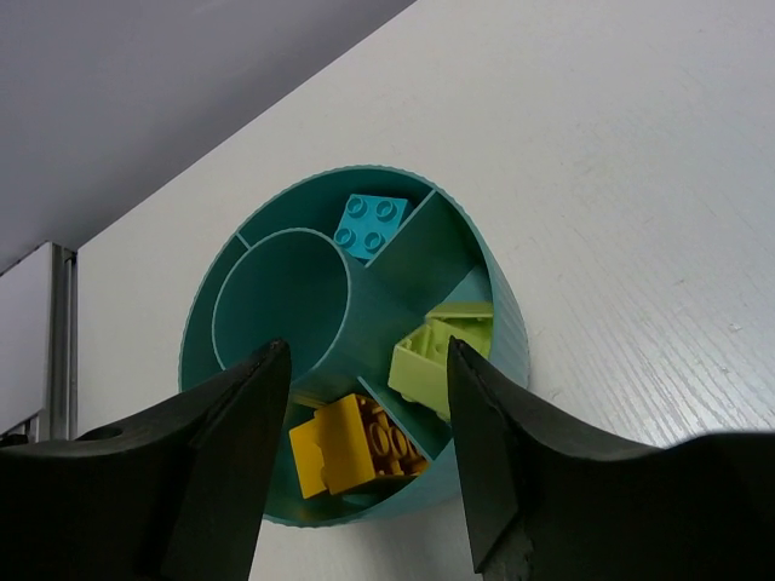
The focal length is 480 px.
| the teal bowl at (281,279) L/R | Left. |
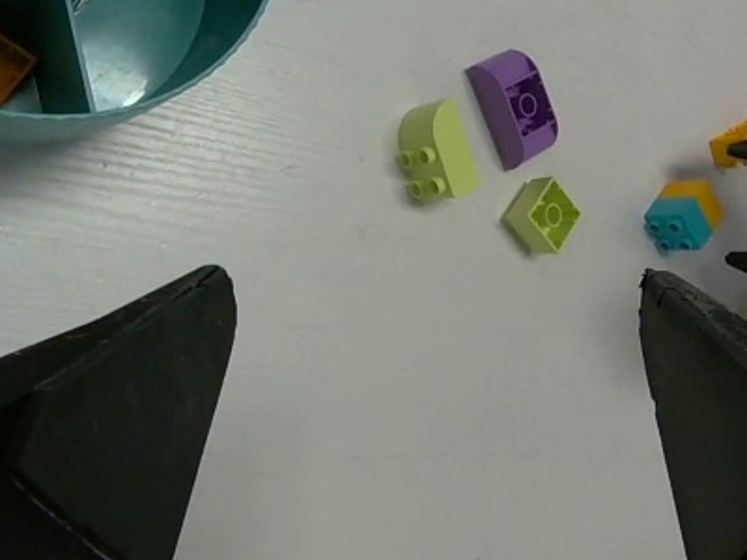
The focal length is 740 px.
| the purple brick at (508,88) L/R | Right. |
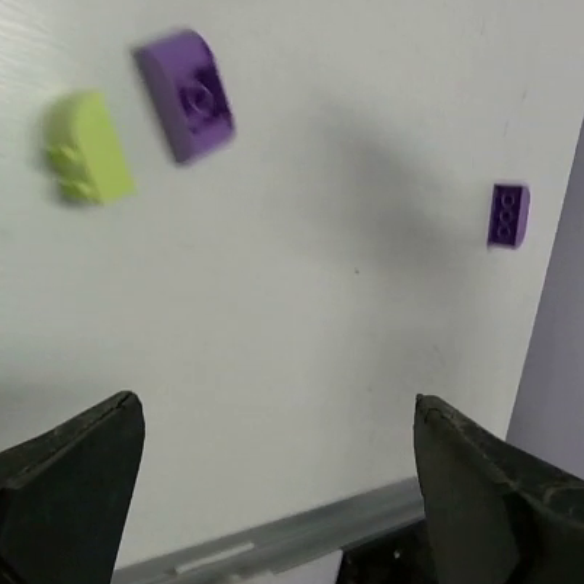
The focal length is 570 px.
| the purple lego at (177,64) L/R | Left. |
